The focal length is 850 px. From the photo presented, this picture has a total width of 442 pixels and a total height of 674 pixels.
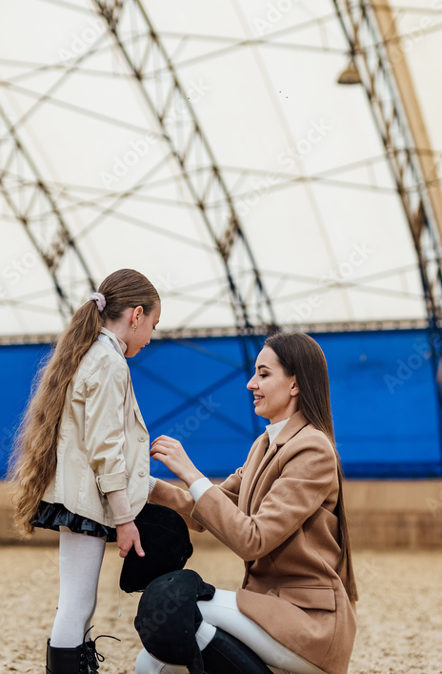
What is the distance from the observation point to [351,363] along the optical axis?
11362 millimetres

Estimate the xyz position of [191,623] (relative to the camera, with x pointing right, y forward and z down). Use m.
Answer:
(-0.08, 2.49, 0.84)

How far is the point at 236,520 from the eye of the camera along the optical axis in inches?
100.0

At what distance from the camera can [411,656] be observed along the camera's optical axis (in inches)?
176

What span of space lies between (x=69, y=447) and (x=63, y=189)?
1005 cm

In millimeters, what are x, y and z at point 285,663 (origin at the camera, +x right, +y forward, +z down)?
(194, 2581, 986)

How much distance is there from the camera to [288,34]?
990 centimetres

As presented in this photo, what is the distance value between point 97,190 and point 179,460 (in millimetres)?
9880

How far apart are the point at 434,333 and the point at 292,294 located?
2102 mm

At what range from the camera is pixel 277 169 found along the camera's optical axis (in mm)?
11045

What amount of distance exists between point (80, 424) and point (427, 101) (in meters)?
8.17

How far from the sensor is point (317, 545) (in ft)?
8.74

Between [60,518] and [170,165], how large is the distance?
9438 millimetres

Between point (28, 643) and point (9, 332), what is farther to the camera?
point (9, 332)

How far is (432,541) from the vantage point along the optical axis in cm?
963

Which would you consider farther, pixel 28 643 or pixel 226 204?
pixel 226 204

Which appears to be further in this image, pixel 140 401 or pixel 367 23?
pixel 140 401

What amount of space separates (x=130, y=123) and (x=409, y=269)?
4188 mm

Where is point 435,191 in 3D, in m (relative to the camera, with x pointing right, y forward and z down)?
(2.58, 10.27, -1.75)

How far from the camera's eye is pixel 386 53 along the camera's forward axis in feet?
30.9

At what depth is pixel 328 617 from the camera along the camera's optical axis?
8.44 feet

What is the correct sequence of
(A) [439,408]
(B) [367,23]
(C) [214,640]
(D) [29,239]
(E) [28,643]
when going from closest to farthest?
(C) [214,640], (E) [28,643], (B) [367,23], (A) [439,408], (D) [29,239]

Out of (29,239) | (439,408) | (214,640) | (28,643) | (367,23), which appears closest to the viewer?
(214,640)
